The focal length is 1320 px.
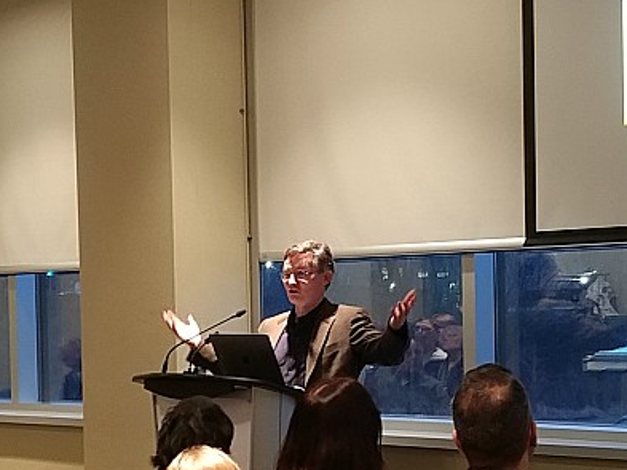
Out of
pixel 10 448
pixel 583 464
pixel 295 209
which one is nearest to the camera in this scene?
pixel 583 464

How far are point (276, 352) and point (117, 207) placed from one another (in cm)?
117

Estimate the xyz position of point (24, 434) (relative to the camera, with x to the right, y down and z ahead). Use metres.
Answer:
(-1.56, 1.08, 7.13)

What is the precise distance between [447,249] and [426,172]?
33cm

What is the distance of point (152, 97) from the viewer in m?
5.84

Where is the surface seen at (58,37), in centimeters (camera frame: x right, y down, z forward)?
(-132, -102, 694)

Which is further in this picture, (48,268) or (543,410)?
(48,268)

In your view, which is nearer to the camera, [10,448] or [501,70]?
[501,70]

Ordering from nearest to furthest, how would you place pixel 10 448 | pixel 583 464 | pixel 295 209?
pixel 583 464 → pixel 295 209 → pixel 10 448

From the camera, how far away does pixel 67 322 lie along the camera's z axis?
7.18m

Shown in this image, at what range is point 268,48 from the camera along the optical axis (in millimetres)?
6036

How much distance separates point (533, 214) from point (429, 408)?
1.07 metres

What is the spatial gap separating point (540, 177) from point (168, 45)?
5.83 feet

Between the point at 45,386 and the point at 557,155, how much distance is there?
11.5 ft

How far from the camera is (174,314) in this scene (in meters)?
5.76

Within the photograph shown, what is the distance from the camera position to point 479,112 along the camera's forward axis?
17.4ft

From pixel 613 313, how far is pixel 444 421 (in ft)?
2.84

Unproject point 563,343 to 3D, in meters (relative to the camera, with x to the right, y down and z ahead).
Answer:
(1.00, 0.43, 5.28)

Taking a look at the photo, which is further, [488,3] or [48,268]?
[48,268]

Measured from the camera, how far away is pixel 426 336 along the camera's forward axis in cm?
565

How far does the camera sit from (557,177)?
16.3ft

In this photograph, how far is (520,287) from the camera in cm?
541

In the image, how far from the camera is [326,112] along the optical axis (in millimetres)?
5800
